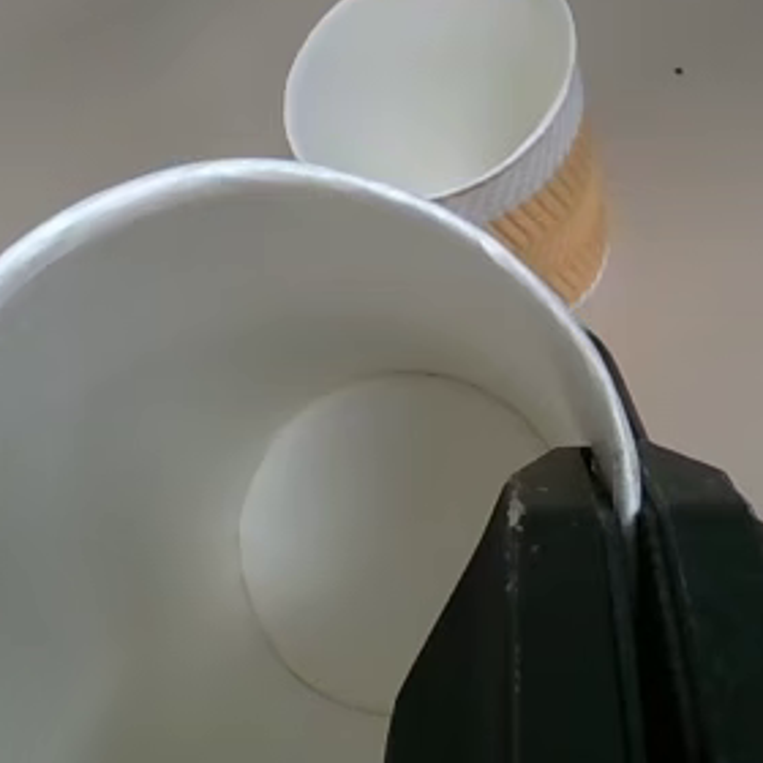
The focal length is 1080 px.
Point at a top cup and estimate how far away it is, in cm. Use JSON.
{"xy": [437, 88], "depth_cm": 26.1}
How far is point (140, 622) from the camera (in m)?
0.134
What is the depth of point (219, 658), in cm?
14.5
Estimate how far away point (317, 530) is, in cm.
15.2
